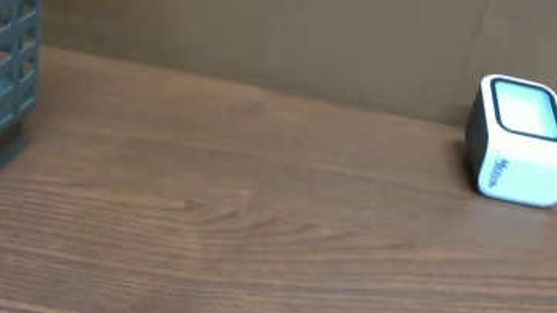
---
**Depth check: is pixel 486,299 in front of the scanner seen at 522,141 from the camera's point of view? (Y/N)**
Y

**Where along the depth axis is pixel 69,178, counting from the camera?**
409 mm

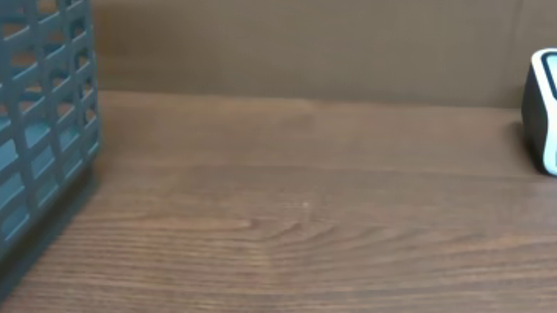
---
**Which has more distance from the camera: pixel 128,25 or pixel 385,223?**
pixel 128,25

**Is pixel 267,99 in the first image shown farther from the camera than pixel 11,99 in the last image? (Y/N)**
Y

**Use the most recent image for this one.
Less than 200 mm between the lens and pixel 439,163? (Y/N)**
N

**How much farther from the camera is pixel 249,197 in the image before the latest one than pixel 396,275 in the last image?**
78 mm

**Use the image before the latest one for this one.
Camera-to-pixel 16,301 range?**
303 mm

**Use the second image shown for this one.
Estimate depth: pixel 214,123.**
569 mm

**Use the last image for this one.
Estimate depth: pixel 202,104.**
613 mm

